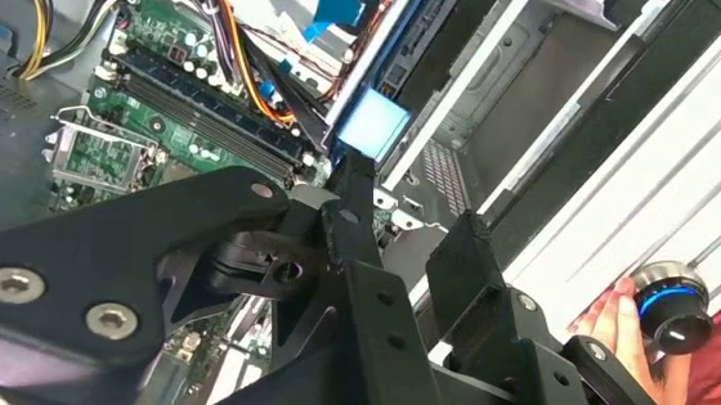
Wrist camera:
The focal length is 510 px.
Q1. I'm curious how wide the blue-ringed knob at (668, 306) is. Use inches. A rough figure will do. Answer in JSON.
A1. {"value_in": 2}

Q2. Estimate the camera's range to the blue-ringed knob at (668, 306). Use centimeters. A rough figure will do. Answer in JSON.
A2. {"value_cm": 41}

